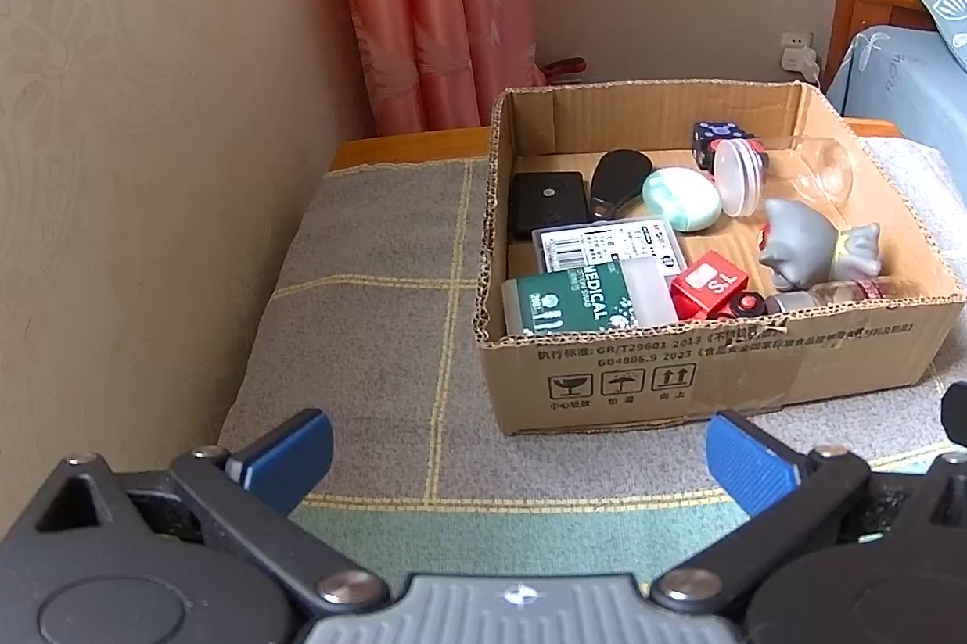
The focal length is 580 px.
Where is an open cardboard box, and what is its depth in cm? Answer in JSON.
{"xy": [691, 370], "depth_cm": 26.2}
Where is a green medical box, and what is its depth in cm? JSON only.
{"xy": [574, 304], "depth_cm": 28.7}
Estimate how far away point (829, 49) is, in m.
1.139
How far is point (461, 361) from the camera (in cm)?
34.0
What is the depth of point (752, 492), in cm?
11.0
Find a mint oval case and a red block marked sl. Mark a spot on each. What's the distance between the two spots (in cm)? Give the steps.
Mint oval case: pixel (681, 198), depth: about 37.4 cm
Red block marked sl: pixel (711, 284), depth: about 30.5 cm
Offset in the image plane: about 5.6 cm
Depth offset = 37.4 - 30.5 = 6.9 cm
Straight-line distance = sqrt(offset in the image plane^2 + depth offset^2) = sqrt(5.6^2 + 6.9^2) = 8.9 cm
